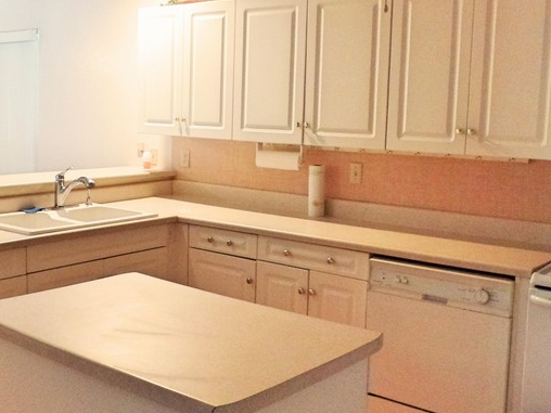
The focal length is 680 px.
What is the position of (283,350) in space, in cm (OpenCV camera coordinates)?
(1, 32, 155)

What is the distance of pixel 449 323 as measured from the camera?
282 cm

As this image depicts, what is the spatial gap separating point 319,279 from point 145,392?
6.13 feet

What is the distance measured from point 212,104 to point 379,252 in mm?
1314

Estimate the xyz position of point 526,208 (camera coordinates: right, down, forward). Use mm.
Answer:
(1084, 6, 3155)

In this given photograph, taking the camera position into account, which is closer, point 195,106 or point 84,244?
point 84,244

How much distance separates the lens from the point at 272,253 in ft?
10.7

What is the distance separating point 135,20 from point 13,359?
3152mm

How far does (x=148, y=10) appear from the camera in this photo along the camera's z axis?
390 centimetres

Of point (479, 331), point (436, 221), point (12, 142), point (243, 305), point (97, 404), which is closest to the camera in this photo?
point (97, 404)

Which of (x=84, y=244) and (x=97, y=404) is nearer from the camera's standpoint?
(x=97, y=404)

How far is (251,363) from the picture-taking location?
1.45m

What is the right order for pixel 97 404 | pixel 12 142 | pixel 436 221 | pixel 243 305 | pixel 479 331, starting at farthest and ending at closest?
pixel 12 142
pixel 436 221
pixel 479 331
pixel 243 305
pixel 97 404

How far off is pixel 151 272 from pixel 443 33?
5.94 feet

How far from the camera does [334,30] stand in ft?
10.7

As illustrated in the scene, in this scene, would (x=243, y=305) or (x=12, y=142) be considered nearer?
(x=243, y=305)

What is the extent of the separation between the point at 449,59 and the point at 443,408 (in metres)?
1.44

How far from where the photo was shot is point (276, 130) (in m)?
3.50

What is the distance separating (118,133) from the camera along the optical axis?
4500mm

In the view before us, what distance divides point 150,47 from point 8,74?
1.85 meters

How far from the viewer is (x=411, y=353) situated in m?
2.92

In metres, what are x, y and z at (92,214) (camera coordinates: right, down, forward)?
(-0.97, 0.04, 3.53)

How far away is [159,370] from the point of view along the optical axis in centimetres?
138
